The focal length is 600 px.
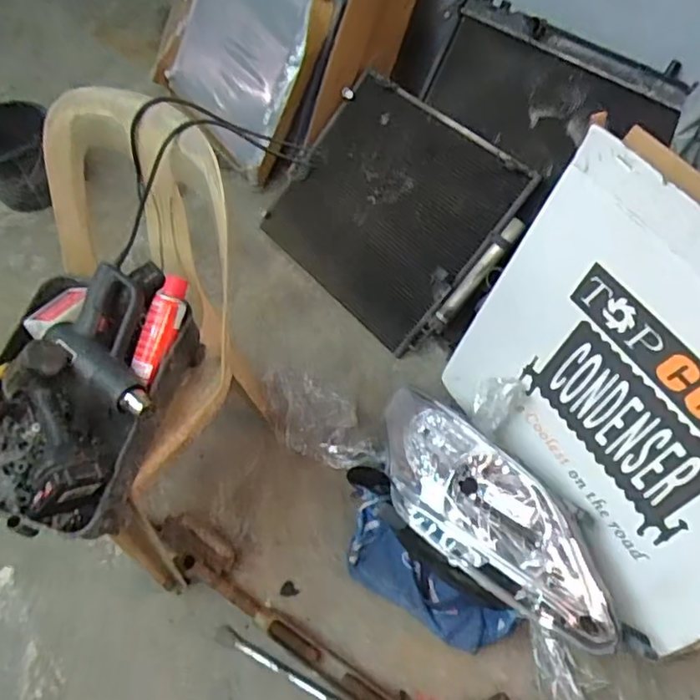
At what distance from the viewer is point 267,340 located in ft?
4.691

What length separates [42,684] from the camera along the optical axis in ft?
3.596

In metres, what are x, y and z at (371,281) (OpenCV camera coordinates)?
(0.053, -0.169, 1.480)

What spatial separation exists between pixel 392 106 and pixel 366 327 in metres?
0.549

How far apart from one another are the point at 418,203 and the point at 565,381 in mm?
578

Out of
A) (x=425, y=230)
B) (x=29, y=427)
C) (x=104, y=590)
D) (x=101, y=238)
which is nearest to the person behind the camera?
(x=29, y=427)

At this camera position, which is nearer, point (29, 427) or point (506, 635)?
point (29, 427)

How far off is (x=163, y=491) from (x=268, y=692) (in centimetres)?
44.5

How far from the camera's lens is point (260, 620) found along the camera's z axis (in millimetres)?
1116

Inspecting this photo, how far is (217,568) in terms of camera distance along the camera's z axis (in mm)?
1161

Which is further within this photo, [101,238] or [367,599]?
[101,238]

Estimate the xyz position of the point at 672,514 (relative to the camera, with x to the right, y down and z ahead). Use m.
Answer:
(0.523, 0.267, 0.970)

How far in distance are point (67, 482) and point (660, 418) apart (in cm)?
88.4

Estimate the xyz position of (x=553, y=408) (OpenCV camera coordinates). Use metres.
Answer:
(0.383, 0.109, 1.124)

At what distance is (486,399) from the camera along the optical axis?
118.5 centimetres

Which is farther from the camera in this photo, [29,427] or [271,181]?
[271,181]

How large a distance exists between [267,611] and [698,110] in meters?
1.120

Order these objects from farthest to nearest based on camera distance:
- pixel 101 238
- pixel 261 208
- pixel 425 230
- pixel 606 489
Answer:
1. pixel 101 238
2. pixel 261 208
3. pixel 425 230
4. pixel 606 489

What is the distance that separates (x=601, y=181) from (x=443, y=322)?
1.586 ft

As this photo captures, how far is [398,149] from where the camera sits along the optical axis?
1.450 m

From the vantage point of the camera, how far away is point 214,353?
1038 millimetres

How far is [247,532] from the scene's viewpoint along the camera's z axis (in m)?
1.217

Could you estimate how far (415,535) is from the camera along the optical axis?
107.8 cm
